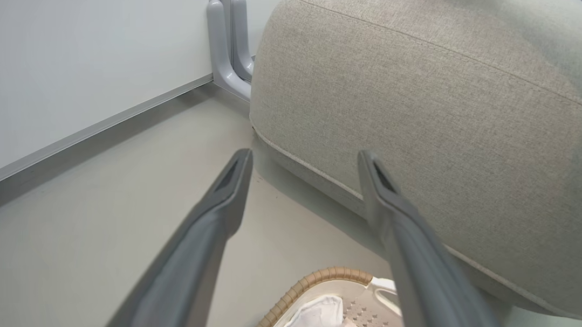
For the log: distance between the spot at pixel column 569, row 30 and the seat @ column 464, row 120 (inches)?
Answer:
6.6 inches
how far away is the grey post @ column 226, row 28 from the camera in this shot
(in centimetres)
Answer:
55.2 centimetres
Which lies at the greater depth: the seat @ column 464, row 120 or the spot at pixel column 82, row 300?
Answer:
The spot at pixel column 82, row 300
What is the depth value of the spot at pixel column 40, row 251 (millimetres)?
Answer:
352 millimetres
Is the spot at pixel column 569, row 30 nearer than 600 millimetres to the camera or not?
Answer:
Yep
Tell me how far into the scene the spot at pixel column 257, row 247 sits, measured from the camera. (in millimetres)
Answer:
404 millimetres
